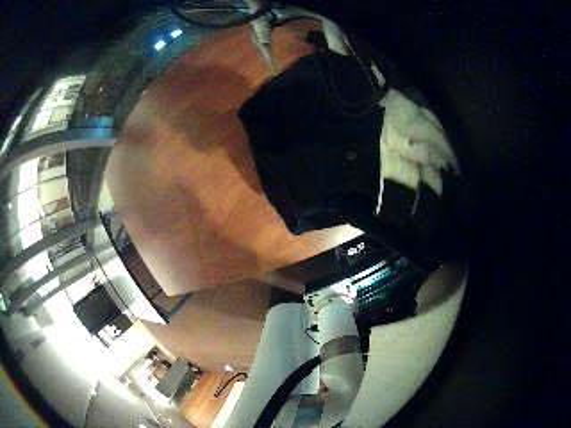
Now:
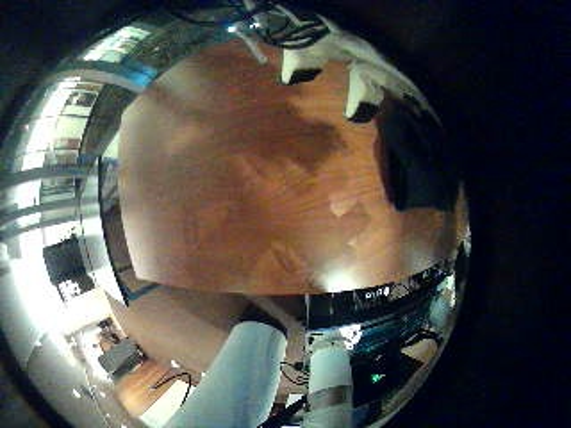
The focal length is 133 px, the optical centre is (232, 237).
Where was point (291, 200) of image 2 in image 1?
[242, 209]
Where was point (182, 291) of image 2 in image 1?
[213, 297]
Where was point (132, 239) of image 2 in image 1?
[154, 266]
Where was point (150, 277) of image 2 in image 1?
[180, 290]
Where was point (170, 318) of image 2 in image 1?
[210, 325]
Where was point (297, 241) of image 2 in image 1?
[256, 233]
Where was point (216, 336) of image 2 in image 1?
[255, 328]
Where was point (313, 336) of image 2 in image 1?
[311, 298]
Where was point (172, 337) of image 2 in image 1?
[217, 343]
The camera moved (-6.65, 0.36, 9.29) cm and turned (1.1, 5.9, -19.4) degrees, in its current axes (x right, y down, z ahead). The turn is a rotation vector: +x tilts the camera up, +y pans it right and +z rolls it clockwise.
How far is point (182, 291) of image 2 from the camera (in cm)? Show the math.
In image 1: (213, 297)
Lens distortion: small
With the camera's turn undone = (213, 297) rotated by (-1.1, -5.9, 19.4) degrees = (179, 289)
Disparity in x = 179 − 182 = -3 px, too small to triangulate
Depth by eye ≈ 138.9 cm
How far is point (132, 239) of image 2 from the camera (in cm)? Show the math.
In image 1: (154, 266)
Lens distortion: too large to triangulate
Depth by eye ≈ 32.1 cm
